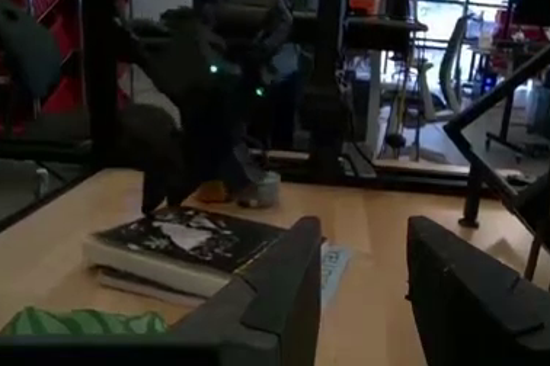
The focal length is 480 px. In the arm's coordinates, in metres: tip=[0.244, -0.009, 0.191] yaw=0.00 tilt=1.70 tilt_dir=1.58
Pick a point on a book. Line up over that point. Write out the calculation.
Book: at (185, 247)
Going straight down, the gripper lands: below the image
Offset right in the image ≈ -0.124 m
Offset up in the image ≈ 0.321 m
Image right, in the arm's axes = (cos(yaw), sin(yaw)) = (cos(0.00), sin(0.00)) = (1.000, 0.000)
Image up, in the arm's axes = (-sin(yaw), cos(yaw)) = (0.000, 1.000)
Move = offset right * image right + offset up * image up = -0.124 * (1.000, 0.000) + 0.321 * (0.000, 1.000) = (-0.124, 0.321) m
Goal = tip + move = (0.244, -0.009) + (-0.124, 0.321) = (0.120, 0.312) m
Distance to move = sqrt((-0.124)^2 + 0.321^2) = 0.344 m
Lined up before the move (within 0.02 m)? 0.344 >= 0.02, so no
